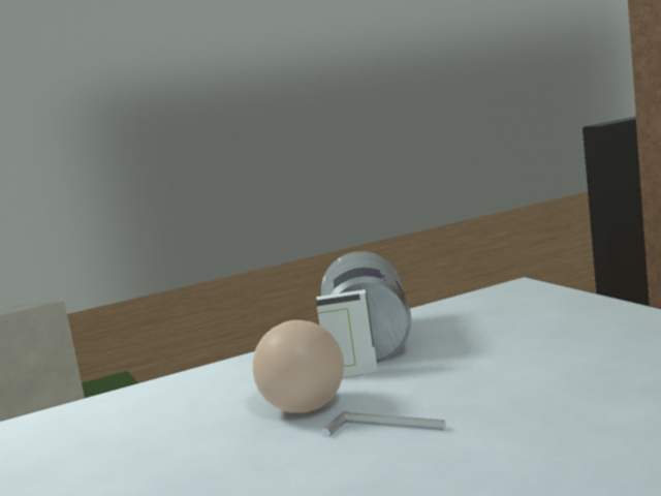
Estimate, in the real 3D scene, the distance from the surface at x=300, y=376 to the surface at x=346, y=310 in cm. Around 9.8 cm.
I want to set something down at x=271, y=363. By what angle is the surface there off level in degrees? Around 65 degrees.
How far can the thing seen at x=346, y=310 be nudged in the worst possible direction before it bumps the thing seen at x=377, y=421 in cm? Around 8.3 cm.
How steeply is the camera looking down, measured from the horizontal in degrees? Around 11 degrees.
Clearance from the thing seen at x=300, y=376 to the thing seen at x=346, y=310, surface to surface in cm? Around 2.5 cm.
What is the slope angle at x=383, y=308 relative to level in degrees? Around 90 degrees.
